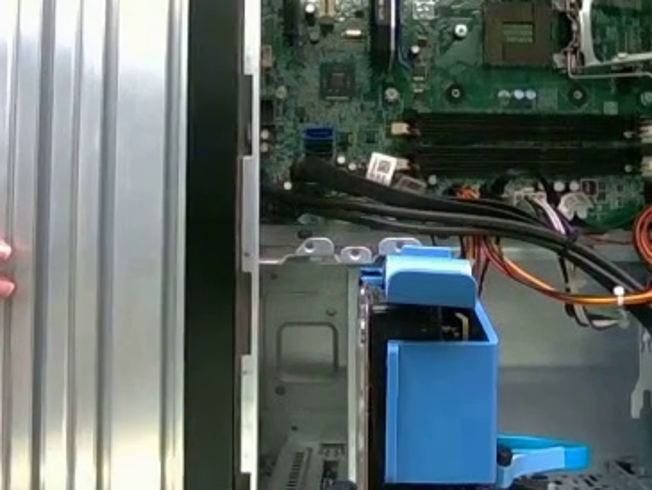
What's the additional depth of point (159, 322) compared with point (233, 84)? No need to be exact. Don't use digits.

one hundred seventy-three millimetres

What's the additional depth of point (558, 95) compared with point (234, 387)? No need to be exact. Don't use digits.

one hundred fifty-one millimetres

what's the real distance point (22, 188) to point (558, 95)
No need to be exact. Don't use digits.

three hundred thirty-five millimetres

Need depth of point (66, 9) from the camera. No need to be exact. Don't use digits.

four hundred forty-nine millimetres

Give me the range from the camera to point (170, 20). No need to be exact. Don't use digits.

four hundred forty-five millimetres

